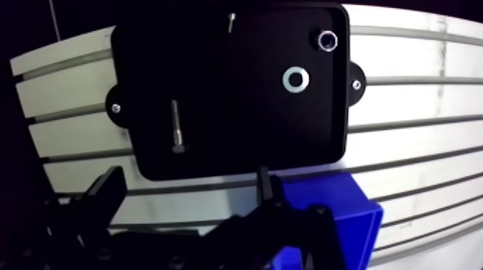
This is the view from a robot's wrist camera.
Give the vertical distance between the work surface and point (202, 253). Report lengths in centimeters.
17.6
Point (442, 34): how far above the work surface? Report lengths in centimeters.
0.0
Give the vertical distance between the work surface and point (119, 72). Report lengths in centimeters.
1.9
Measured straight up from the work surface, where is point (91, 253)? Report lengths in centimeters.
18.1
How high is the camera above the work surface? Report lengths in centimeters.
23.8
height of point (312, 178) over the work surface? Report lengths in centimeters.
0.0
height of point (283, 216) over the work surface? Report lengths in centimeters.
14.8
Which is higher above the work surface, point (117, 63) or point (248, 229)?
point (248, 229)
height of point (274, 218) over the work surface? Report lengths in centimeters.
15.0
